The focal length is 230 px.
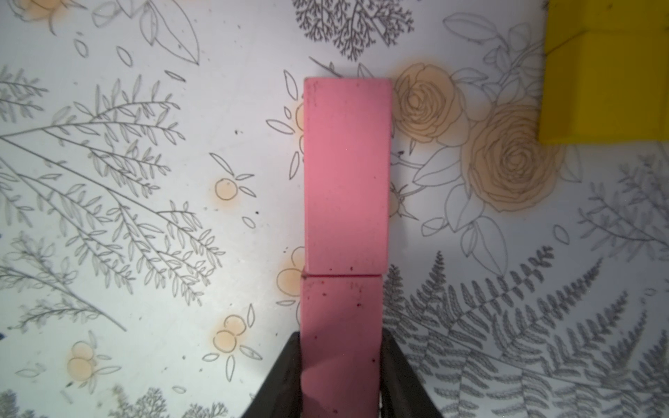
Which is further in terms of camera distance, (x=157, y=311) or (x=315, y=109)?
(x=157, y=311)

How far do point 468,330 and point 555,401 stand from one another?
0.052 metres

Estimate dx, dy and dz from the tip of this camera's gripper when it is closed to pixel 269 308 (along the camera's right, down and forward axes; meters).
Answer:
(-0.029, -0.013, 0.003)

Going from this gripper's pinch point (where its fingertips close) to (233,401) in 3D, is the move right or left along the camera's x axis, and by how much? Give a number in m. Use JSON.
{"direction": "left", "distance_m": 0.046}

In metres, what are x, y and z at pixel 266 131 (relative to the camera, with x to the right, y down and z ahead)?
(-0.028, -0.029, 0.091)

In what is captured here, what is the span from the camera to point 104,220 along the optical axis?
94 mm

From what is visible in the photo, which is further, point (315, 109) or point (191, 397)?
point (191, 397)

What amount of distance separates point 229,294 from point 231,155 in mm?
53

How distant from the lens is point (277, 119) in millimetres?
91

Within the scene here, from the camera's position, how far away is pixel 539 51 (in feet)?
0.294

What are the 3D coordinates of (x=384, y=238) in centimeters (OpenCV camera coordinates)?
(1.6, 0.9, 7.9)

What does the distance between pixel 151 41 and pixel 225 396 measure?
0.446 ft

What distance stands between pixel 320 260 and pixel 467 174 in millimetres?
66

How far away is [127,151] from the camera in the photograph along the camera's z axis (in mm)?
91

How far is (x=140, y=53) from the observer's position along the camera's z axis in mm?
88

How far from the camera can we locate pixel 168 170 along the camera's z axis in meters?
0.092

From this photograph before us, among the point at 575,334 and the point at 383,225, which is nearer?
the point at 383,225

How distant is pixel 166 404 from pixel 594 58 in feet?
0.667

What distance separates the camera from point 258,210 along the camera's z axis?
9.4 centimetres

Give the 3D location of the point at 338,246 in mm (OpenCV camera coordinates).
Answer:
(0, 11, 80)

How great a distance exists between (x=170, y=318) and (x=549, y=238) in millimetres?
160

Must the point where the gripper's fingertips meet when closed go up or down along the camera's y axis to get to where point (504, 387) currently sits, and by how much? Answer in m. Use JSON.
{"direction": "down", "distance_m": 0.022}

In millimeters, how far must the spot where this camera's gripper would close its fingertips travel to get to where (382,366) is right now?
20

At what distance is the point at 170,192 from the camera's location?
3.66 inches

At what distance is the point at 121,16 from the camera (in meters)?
0.087
